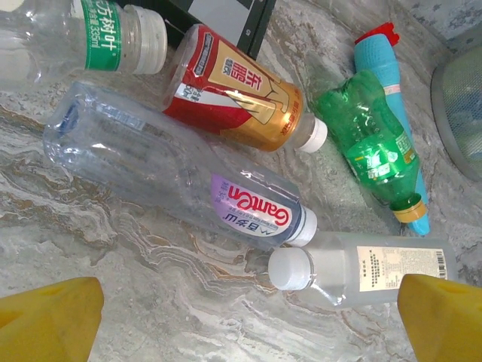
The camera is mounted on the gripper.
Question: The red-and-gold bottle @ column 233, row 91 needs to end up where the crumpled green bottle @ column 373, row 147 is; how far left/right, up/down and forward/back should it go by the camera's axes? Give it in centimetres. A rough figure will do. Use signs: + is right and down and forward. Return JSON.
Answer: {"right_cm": 13, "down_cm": 3, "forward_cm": 9}

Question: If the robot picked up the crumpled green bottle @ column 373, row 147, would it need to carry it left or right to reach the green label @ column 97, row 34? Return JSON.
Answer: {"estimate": "left"}

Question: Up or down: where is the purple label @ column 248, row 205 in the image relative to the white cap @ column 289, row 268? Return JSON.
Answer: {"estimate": "up"}

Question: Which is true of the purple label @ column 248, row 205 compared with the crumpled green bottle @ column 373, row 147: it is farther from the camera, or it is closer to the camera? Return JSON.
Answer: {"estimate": "closer"}

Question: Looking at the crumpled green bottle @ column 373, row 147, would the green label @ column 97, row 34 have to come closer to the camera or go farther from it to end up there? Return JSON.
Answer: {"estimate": "farther"}

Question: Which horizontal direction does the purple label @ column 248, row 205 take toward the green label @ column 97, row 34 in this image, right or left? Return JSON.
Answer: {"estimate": "left"}

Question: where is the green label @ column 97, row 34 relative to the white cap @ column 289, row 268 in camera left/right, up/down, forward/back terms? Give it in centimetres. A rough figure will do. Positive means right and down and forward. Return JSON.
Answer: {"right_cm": -11, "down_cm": -14, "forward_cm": -4}

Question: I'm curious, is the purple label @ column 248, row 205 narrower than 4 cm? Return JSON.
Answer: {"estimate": true}

